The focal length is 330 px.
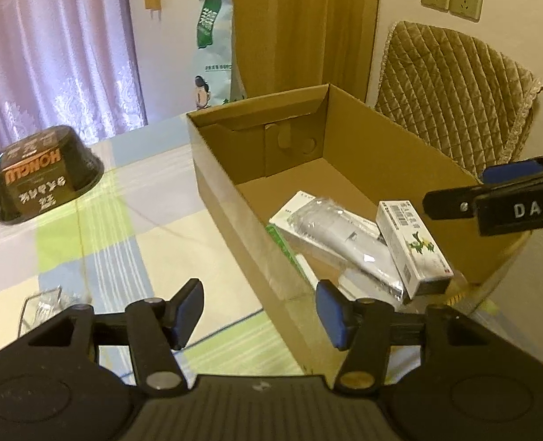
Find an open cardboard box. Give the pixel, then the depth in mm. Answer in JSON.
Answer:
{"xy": [384, 143], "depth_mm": 381}

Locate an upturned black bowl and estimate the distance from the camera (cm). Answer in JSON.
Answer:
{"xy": [43, 180], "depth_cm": 40.2}

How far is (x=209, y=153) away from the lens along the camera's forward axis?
310 millimetres

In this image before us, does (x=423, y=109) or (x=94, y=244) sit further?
(x=423, y=109)

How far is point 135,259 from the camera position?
1.210 ft

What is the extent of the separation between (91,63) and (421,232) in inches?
53.13

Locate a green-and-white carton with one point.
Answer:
(279, 238)

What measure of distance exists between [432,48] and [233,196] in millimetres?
663

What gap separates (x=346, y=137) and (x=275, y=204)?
0.452 ft

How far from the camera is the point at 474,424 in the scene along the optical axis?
0.043 meters

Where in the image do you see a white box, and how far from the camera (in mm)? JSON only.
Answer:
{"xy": [415, 250], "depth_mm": 292}

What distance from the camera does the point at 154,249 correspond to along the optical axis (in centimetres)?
38.3

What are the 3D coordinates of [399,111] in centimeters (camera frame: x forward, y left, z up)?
(77.8, -33.3, 27.9)

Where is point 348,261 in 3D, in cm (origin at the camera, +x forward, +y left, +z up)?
(34.0, -8.1, -4.3)

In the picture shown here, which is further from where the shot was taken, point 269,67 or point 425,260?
point 269,67

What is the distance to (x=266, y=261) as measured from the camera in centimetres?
25.6

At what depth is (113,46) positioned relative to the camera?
109.5 cm

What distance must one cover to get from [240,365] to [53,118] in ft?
4.497

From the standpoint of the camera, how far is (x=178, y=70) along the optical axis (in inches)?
32.26

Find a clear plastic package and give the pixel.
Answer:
(43,303)

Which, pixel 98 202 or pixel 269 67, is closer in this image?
pixel 98 202

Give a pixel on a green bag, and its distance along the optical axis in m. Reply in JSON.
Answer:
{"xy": [215, 46], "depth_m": 0.428}

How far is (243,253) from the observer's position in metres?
0.319
